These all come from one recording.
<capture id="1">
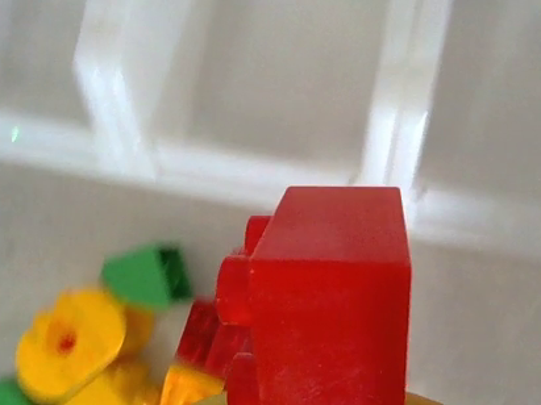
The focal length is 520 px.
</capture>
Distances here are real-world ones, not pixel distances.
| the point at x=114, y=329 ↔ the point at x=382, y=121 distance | 0.161 m. |
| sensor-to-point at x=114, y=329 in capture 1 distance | 0.252 m. |
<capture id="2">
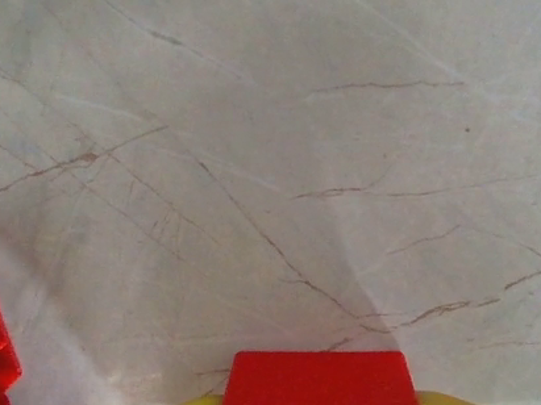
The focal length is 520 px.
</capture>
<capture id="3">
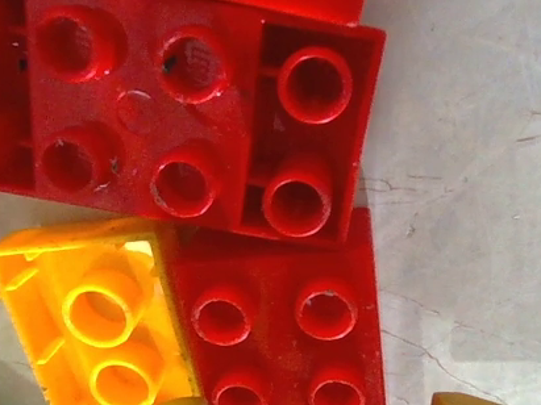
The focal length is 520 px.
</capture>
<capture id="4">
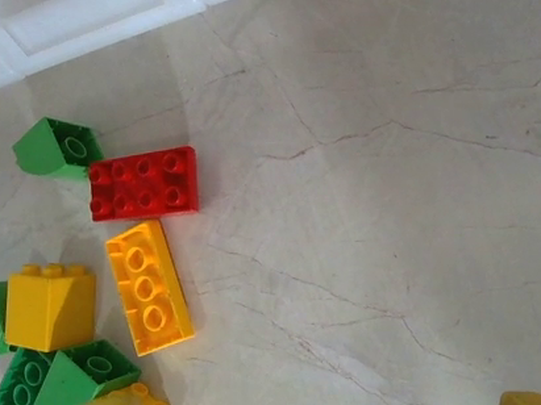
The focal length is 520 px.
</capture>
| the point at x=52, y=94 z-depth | 0.326 m. |
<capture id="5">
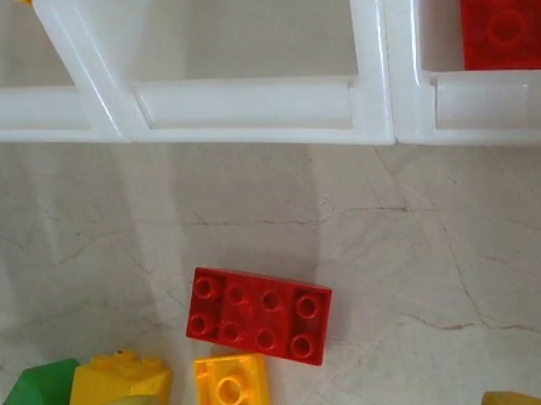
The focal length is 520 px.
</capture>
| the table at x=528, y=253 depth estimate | 0.199 m. |
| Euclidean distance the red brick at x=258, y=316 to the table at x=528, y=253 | 0.114 m. |
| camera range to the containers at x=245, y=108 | 0.208 m. |
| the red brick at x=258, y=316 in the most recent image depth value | 0.218 m. |
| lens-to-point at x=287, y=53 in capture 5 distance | 0.245 m. |
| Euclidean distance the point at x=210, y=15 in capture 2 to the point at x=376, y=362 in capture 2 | 0.064 m. |
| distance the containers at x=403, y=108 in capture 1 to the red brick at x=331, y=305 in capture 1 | 0.136 m. |
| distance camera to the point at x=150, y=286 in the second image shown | 0.094 m. |
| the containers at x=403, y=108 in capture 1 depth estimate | 0.182 m. |
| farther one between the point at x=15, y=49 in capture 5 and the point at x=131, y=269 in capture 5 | The point at x=15, y=49 in capture 5. |
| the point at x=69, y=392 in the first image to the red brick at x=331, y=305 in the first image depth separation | 0.193 m. |
